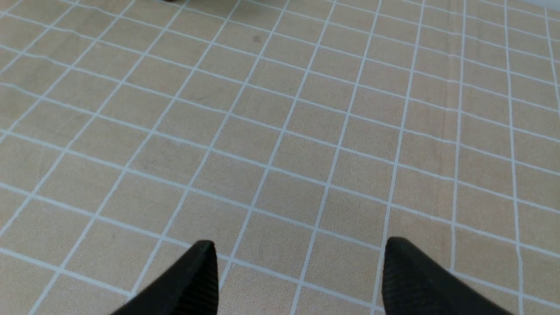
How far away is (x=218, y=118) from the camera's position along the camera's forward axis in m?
0.33

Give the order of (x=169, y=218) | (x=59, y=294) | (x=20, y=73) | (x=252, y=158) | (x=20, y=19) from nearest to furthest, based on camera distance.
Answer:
(x=59, y=294) → (x=169, y=218) → (x=252, y=158) → (x=20, y=73) → (x=20, y=19)

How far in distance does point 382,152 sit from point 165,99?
0.19 metres

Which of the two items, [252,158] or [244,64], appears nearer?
[252,158]

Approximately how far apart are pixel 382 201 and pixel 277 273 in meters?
0.10

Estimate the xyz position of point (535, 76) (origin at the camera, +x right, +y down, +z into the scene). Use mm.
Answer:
(249, -89, 403)

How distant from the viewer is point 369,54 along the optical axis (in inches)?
15.58

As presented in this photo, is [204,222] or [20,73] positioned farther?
[20,73]

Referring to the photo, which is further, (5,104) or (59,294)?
(5,104)

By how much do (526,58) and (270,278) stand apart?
359 millimetres

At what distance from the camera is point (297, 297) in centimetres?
25.3

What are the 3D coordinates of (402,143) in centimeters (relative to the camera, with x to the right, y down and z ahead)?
(9.6, -1.8, 33.4)

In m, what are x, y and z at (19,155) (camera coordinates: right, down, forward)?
(-0.196, -0.007, 0.290)

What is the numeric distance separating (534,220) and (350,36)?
23.8 centimetres

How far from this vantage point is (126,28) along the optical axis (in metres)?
0.38

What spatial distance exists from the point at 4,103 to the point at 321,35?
0.29 meters

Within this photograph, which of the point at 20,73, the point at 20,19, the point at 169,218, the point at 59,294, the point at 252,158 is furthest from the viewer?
the point at 20,19

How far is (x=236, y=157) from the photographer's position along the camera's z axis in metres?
0.31

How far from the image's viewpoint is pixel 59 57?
0.35m

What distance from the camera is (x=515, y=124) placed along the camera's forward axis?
360mm

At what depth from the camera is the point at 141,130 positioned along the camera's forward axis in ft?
1.03

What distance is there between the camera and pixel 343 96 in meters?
0.36

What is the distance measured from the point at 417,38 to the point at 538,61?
130 millimetres
